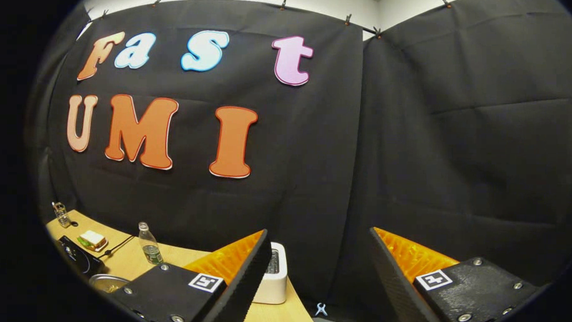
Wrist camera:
I want to know how far pixel [414, 104] is from the camera.
(A) 60.5 centimeters (B) 87.4 centimeters
Answer: A
Need depth of pixel [190, 232] from the camera.
(A) 120.4 centimeters (B) 73.9 centimeters
Answer: B
How far away from the viewer does the toaster near [274, 280] sit?
(A) 179.1 centimeters (B) 38.5 centimeters (C) 83.1 centimeters
Answer: B
Quick one: depth of pixel [222, 197]?
(A) 74.1 centimeters (B) 38.0 centimeters
Answer: A
What's the camera depth reading for pixel [440, 130]?
(A) 29.2 centimeters (B) 48.9 centimeters (C) 17.4 centimeters (D) 82.0 centimeters
Answer: B
